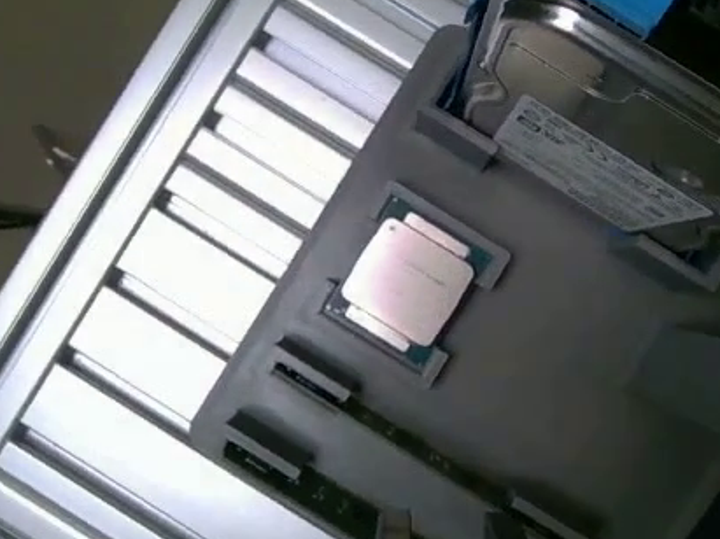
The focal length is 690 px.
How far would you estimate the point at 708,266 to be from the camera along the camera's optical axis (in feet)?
0.790

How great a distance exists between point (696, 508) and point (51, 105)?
108.4cm

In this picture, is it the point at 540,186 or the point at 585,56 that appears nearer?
the point at 585,56

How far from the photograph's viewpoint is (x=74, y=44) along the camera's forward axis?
3.590 feet

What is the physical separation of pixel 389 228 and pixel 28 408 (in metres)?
0.173

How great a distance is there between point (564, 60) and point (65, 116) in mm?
1079

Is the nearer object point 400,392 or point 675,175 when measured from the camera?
point 675,175

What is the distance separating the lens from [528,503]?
10.29 inches

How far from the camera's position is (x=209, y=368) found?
0.964 ft

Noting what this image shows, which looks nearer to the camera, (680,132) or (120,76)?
(680,132)

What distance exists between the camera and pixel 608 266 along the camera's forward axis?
0.912 ft

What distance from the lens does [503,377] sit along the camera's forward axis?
0.280 m

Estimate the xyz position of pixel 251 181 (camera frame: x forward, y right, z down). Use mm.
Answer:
(295, -46, -38)

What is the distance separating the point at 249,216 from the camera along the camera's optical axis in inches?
11.62

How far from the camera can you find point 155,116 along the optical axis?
30.4 centimetres

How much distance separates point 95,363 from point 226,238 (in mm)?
78

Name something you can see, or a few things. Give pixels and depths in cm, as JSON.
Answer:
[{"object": "grey holder", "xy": [570, 422], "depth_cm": 27.9}]

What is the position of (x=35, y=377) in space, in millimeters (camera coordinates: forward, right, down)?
(299, -137, 46)
